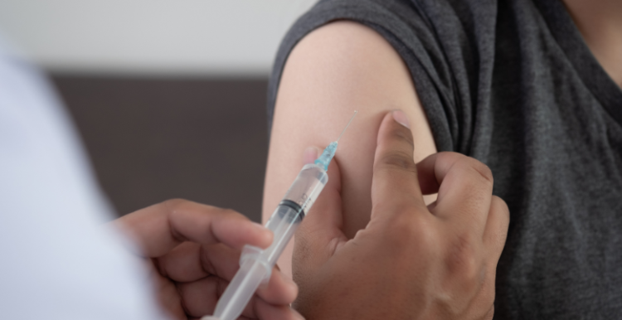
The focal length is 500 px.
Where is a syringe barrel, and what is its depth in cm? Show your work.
Pixel: (293, 209)
Opposite edges: (264, 260), (318, 165)
Span in the image = √((318 − 264)² + (260 − 165)²) = 109 px
Physical span ≈ 6.0 cm
Depth = focal length × physical span ÷ span in the image = 500 × 6.0 ÷ 109 = 27.5 cm
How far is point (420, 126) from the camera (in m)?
0.338
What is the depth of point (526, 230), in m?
0.359
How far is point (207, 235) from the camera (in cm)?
24.7
